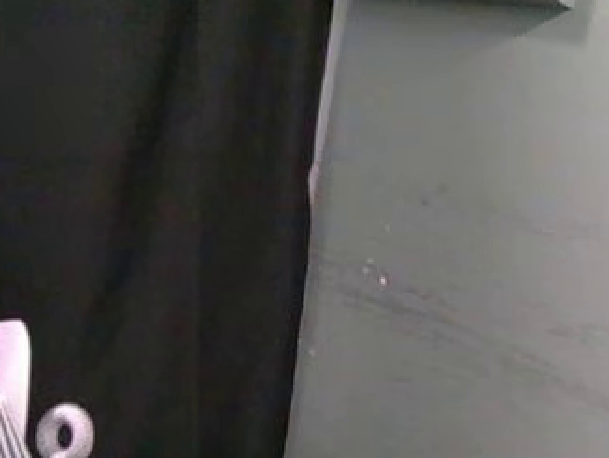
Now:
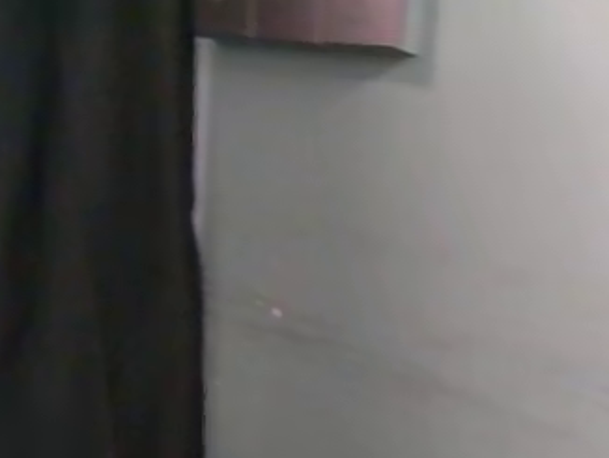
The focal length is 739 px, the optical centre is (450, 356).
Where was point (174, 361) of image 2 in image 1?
[271, 323]
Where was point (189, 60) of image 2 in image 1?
[326, 6]
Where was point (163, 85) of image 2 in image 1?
[296, 29]
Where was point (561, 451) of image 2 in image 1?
out of view
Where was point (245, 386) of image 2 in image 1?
[340, 358]
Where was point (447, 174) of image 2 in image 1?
[591, 143]
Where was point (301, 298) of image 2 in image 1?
[412, 268]
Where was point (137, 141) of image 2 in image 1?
[262, 86]
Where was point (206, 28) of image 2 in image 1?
out of view
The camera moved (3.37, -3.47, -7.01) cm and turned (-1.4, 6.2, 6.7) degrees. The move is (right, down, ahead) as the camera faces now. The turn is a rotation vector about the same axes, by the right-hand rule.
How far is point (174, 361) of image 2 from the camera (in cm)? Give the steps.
Match in image 1: (271, 323)
Lens distortion: small
Corrected for the turn = (271, 323) rotated by (1.4, -6.2, -6.7) degrees = (180, 330)
Shift in y = 330 - 361 = -31 px
Pixels from centre = 330 - 356 = -26 px
Depth = (focal length × move down - pixels from centre × move ahead) / shift = (739 × (-3.47) - (-26) × (-7.01)) / (-31) = (-2564.33 - 182.26) / (-31) = -2746.59 / (-31) = 88.6 cm
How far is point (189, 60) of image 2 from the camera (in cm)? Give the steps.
Match in image 1: (326, 6)
Lens distortion: small
Corrected for the turn = (326, 6) rotated by (1.4, -6.2, -6.7) degrees = (197, -4)
Shift in y = -4 - 60 = -64 px
Pixels from centre = -4 - 356 = -360 px
Depth = (focal length × move down - pixels from centre × move ahead) / shift = (739 × (-3.47) - (-360) × (-7.01)) / (-64) = (-2564.33 - 2523.6) / (-64) = -5087.93 / (-64) = 79.5 cm
